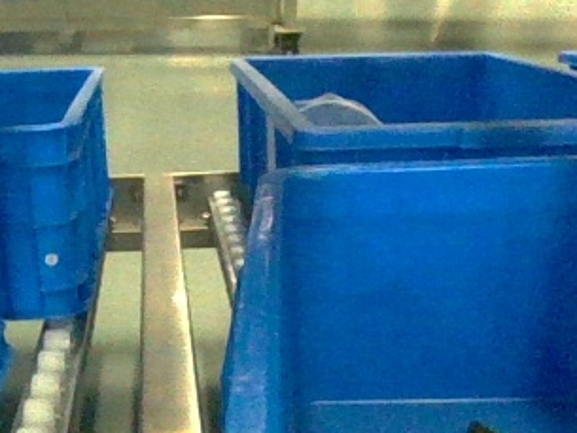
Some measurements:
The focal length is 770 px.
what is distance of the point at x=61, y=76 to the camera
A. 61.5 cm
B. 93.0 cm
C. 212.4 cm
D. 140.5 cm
B.

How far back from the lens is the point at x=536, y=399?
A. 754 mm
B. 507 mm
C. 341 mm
B.

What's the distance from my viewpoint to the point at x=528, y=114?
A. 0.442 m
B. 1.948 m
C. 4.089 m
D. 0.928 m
D.

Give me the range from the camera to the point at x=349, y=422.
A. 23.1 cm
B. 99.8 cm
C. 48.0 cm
C.

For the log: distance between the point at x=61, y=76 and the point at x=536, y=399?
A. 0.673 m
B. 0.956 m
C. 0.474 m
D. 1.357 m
A.

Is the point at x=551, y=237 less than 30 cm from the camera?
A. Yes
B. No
B.

